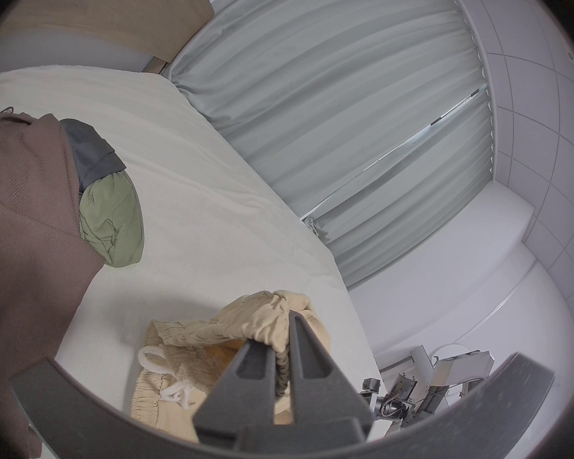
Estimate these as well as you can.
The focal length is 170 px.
Input: is the spot at (333, 130) further away than 200cm from cam
Yes or no?
Output: no
Input: For this image, determine the depth of the spot at (161, 106).
Output: 46.2cm
Input: Estimate the distance from the camera to the spot at (312, 275).
Output: 80.6cm
Input: Camera-to-spot at (247, 262) range?
Output: 43.6cm
Input: Estimate how far from the lens the spot at (202, 237) is.
Output: 34.4cm
Input: How far is the spot at (333, 130) to the spot at (161, 106)?
Output: 97.8cm
Input: Work out how far the spot at (331, 270) is from the camera's viewpoint.
Output: 123.8cm
